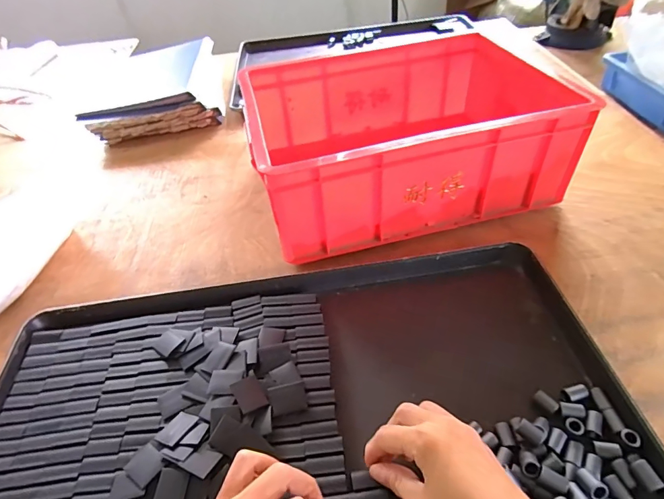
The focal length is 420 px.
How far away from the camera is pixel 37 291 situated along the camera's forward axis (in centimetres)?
53.7

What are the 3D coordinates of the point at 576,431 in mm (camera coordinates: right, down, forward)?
(204, 152, 348)

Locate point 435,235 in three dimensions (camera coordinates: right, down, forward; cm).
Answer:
(13.6, -1.8, 54.6)

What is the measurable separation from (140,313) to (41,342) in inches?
4.18

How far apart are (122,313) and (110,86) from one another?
1151mm

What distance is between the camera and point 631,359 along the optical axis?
1.335ft

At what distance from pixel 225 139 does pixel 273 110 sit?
0.160 m

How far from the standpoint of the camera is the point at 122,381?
16.58 inches

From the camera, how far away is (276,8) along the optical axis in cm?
244.4

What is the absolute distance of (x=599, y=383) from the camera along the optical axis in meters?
0.384

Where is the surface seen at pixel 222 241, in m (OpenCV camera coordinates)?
(-0.154, -0.012, 0.584)

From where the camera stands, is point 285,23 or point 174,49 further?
point 285,23

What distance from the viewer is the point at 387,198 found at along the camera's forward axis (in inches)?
19.46

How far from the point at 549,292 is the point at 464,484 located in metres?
0.262

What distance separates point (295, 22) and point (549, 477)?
8.843 feet

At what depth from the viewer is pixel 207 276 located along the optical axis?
1.775 ft

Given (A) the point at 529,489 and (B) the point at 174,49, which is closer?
(A) the point at 529,489

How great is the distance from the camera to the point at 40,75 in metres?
1.320

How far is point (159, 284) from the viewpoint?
53.2cm

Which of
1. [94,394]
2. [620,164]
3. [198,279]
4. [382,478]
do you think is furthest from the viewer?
[620,164]

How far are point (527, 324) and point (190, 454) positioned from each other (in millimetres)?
355

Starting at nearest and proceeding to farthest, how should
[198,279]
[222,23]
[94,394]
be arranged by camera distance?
[94,394] → [198,279] → [222,23]
